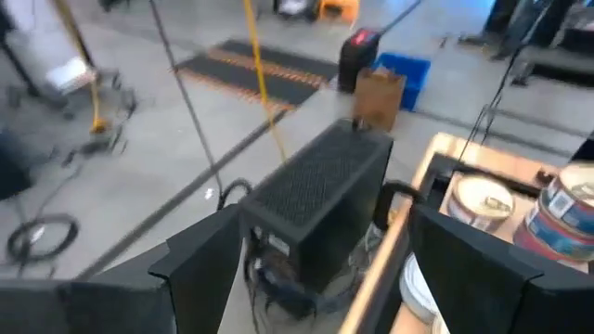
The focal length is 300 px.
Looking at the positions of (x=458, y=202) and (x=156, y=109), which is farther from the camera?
(x=156, y=109)

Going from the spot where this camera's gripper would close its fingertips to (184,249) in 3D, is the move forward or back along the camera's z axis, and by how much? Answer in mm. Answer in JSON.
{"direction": "back", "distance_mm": 39}

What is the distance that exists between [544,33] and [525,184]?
16.70 inches

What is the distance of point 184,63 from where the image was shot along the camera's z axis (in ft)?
9.52

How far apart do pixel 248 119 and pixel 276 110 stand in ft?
0.74

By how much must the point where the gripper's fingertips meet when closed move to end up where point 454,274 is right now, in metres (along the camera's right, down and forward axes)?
(0.032, 0.009, -0.028)

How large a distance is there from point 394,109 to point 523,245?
5.480 feet

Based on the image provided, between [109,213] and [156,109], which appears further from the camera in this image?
[156,109]

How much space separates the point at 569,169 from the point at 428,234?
1.312 feet

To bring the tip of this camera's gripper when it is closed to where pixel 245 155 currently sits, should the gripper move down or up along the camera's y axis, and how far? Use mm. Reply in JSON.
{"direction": "up", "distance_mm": 111}

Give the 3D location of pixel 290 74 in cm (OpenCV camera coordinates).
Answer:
(-7.3, -86.1, 272.1)

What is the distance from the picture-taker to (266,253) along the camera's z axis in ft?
3.20

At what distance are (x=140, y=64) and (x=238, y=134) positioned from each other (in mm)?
1580

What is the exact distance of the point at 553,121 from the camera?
2160 mm

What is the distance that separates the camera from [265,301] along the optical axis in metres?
1.12

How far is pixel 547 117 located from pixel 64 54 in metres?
3.94

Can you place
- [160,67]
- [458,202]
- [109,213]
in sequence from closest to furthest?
[458,202] < [109,213] < [160,67]

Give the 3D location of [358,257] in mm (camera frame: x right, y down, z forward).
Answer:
(252, 370, 1268)

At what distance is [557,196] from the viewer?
0.36 m

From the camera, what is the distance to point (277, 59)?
9.696 ft

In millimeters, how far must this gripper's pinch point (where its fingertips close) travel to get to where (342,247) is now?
1046

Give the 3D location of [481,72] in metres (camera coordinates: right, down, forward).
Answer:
(1.665, -0.887, 2.724)

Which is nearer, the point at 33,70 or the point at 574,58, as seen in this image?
the point at 574,58

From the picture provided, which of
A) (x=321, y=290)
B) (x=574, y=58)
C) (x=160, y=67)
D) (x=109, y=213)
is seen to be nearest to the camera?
(x=574, y=58)

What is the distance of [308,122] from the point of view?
2.17 m

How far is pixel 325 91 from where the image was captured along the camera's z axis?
8.160 feet

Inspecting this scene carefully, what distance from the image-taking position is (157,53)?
10.114 feet
